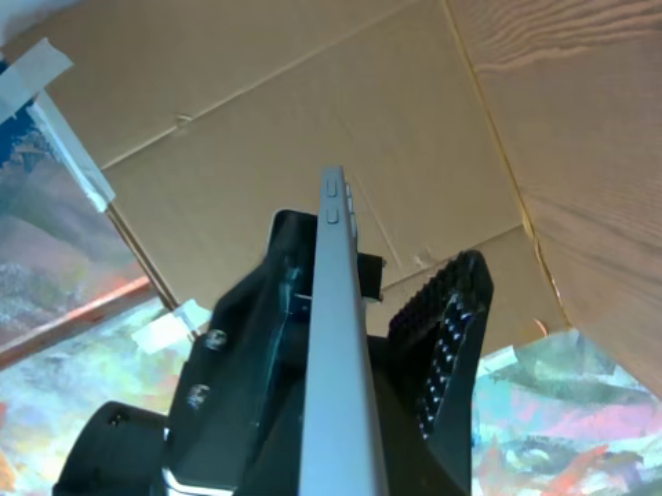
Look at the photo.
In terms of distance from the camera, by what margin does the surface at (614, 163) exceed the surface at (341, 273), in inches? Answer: 12.3 in.
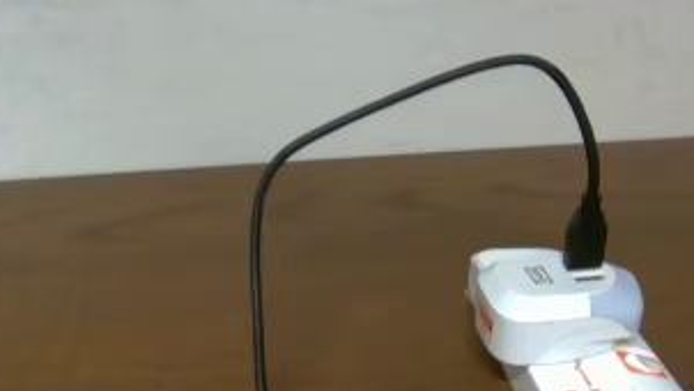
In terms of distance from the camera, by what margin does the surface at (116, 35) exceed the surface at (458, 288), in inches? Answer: 5.1 in.
